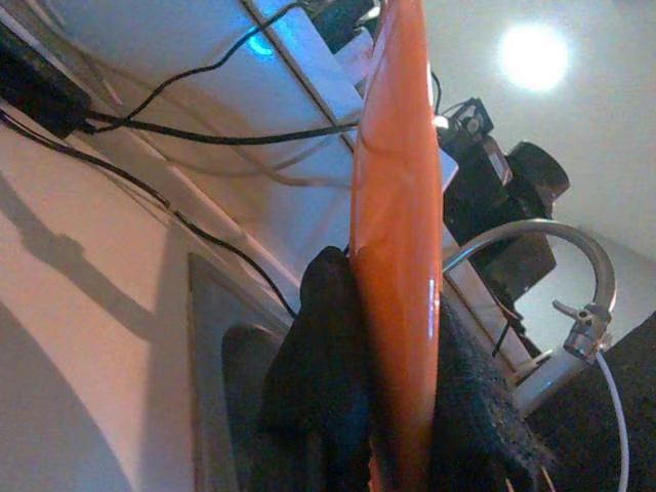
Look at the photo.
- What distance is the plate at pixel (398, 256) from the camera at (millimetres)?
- Estimated at 65 millimetres.
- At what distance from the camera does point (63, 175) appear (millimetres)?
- Depth: 311 millimetres.
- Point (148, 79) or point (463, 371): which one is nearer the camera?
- Closer: point (463, 371)
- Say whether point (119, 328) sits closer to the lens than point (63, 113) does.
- Yes.
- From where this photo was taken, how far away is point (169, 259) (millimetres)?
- Its depth is about 365 millimetres.
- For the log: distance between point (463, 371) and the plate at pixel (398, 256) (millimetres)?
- roughly 20 millimetres
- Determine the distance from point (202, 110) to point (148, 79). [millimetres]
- I'd say 54 millimetres.
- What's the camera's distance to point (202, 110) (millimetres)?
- That's 404 millimetres.
